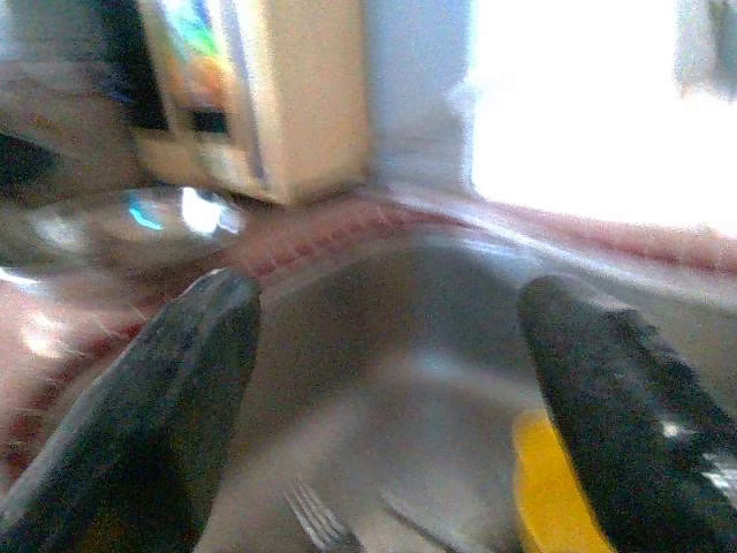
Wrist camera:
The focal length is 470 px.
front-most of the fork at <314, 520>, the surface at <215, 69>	the fork at <314, 520>
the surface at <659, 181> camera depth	35.6 cm
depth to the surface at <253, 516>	30.7 cm
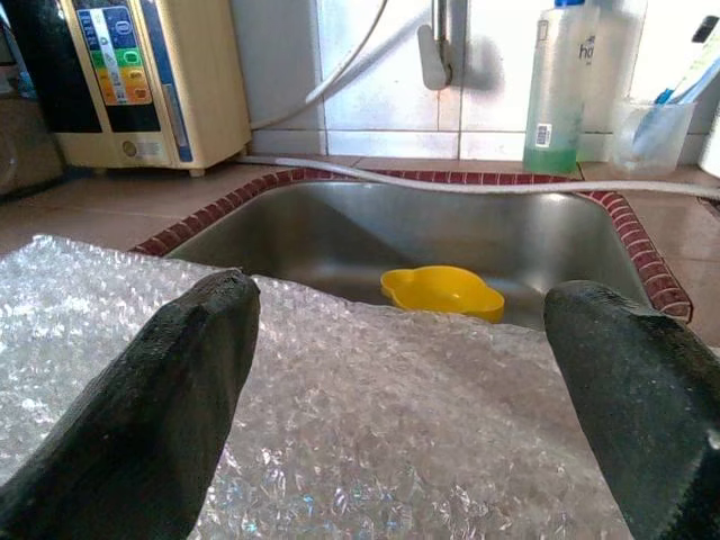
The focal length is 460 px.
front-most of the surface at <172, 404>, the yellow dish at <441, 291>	the surface at <172, 404>
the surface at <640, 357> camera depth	6.9 cm
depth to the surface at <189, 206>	49.8 cm
